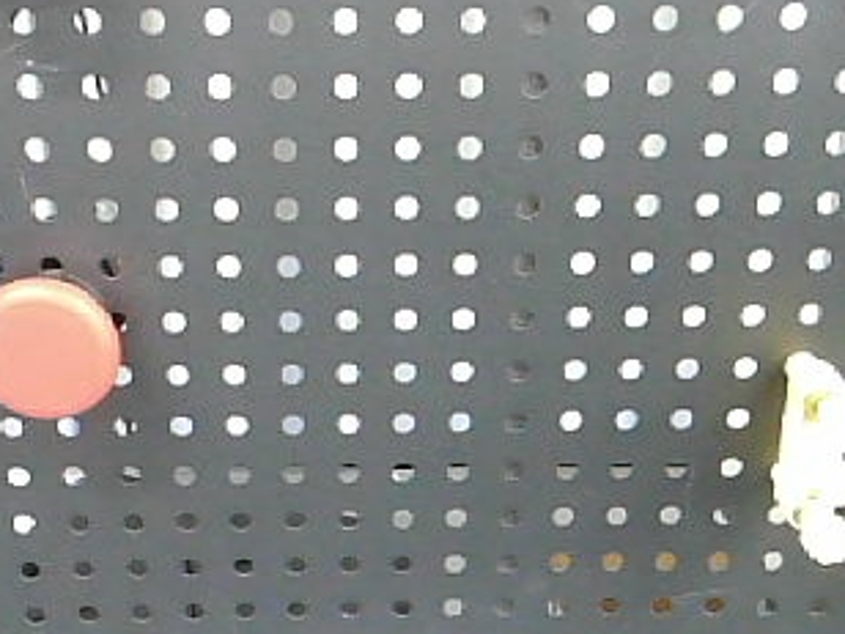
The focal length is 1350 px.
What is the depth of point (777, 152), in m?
0.351
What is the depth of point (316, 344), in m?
0.372
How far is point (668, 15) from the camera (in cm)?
33.5
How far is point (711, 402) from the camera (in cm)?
38.0
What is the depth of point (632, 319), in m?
0.367
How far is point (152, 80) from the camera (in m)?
0.339
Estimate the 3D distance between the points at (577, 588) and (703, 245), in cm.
11.0
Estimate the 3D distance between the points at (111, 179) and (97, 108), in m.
0.018
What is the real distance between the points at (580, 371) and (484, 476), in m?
0.041
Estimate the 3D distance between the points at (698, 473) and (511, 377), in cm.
6.3
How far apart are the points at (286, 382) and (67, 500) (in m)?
0.074
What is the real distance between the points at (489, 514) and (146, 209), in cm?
13.2
